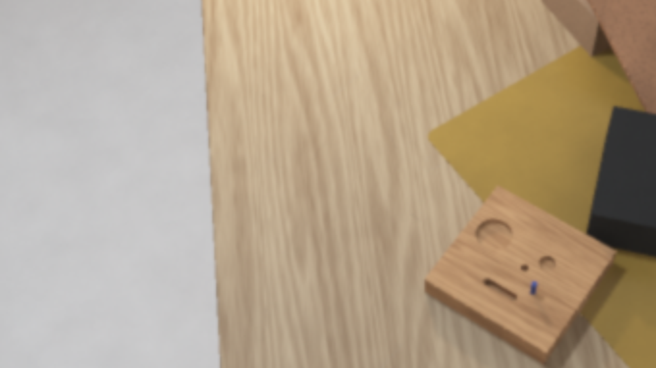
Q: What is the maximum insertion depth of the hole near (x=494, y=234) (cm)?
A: 0.8
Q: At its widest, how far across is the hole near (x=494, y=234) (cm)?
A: 3.7
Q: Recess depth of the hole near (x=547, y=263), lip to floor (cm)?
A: 0.7
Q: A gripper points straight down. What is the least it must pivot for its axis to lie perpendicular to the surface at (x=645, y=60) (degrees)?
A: 27
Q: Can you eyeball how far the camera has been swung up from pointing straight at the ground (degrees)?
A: 34
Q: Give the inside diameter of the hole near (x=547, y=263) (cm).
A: 1.6
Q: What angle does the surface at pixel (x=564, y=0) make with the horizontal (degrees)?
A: 89
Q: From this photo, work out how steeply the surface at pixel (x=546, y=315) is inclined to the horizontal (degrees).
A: 0
